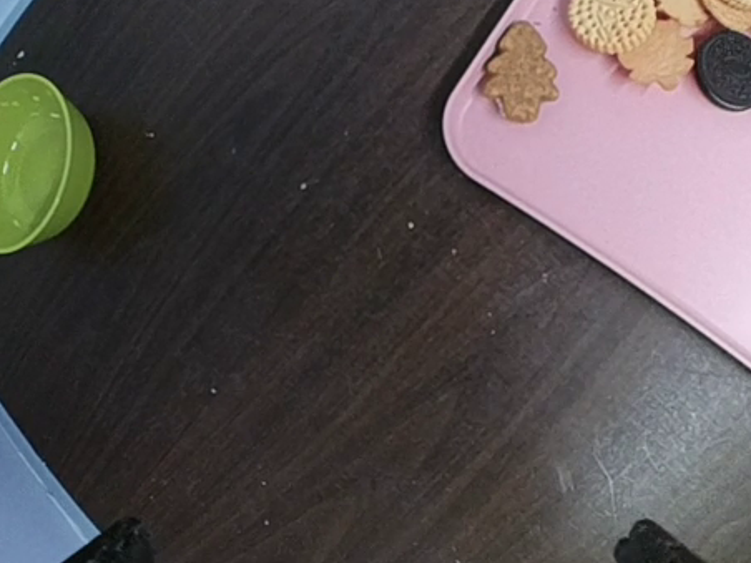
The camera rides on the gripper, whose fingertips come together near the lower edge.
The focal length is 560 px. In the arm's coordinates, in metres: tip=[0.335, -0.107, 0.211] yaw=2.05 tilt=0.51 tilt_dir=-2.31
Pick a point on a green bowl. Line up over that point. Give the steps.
Green bowl: at (20, 161)
Where the gripper would land: (458, 388)
Error right in the image ≈ -0.293 m
Error up in the image ≈ 0.140 m
Image right, in the arm's axes = (cos(yaw), sin(yaw)) = (cos(2.05), sin(2.05)) = (-0.461, 0.887)
Image up, in the arm's axes = (-sin(yaw), cos(yaw)) = (-0.887, -0.461)
Move = error right × image right + error up × image up = -0.293 × (-0.461, 0.887) + 0.140 × (-0.887, -0.461) = (0.011, -0.324) m
Goal = tip + move = (0.335, -0.107) + (0.011, -0.324) = (0.346, -0.431) m
Length of the move = √(0.011² + (-0.324)²) = 0.324 m
Lined up to begin with (within 0.02 m)? 0.324 ≥ 0.02, so no
